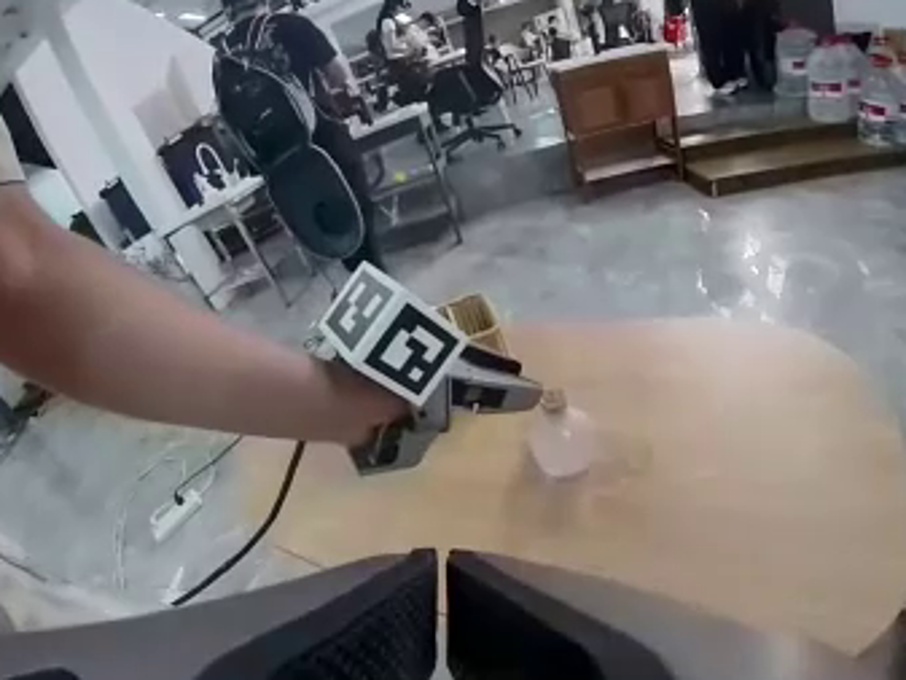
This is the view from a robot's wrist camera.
The depth of the basket located at 471,313 is 70.0 cm.
Edge to edge, the small container located at 560,439 spans 7.9 cm.
